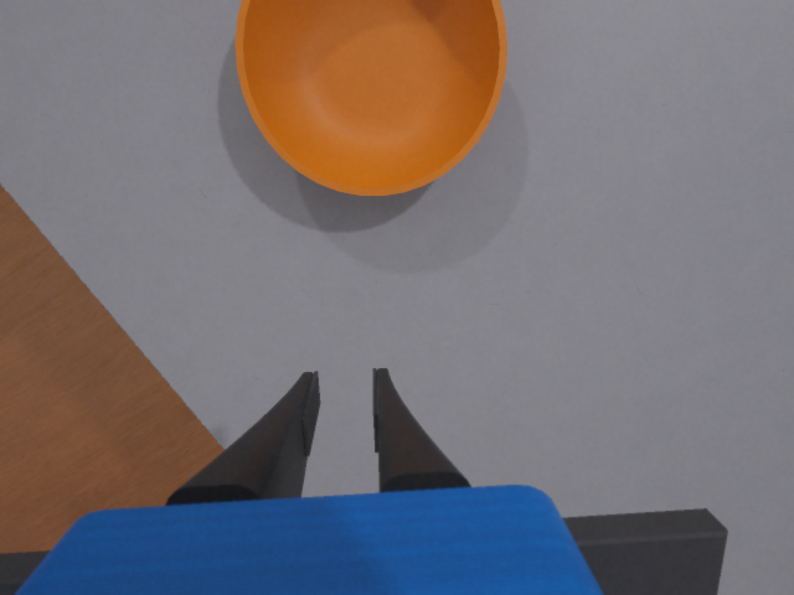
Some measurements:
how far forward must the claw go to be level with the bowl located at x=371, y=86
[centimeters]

Approximately 9.9 cm.

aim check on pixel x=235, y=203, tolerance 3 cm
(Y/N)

N.

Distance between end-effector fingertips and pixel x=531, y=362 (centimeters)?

Approximately 14.1 cm.

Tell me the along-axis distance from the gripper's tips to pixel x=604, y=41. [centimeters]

Approximately 9.7 cm.

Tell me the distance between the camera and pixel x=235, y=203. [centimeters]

Approximately 23.3 cm.

